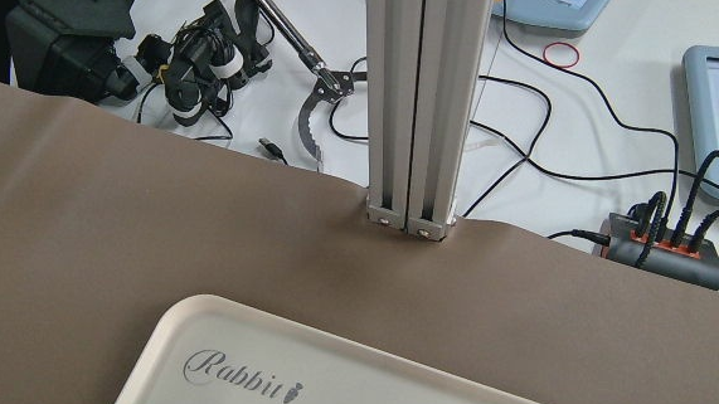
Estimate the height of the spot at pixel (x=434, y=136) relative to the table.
Approx. 12.3 centimetres.

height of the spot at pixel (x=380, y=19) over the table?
Approx. 20.9 centimetres.

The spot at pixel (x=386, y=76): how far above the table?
Approx. 16.6 centimetres.

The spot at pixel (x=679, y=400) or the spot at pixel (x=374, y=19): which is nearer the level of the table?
The spot at pixel (x=679, y=400).

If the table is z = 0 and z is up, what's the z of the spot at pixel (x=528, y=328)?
Approx. 0.0 centimetres.

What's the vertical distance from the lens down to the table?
Approx. 41.6 centimetres.

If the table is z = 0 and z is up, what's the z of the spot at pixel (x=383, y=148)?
Approx. 9.7 centimetres.

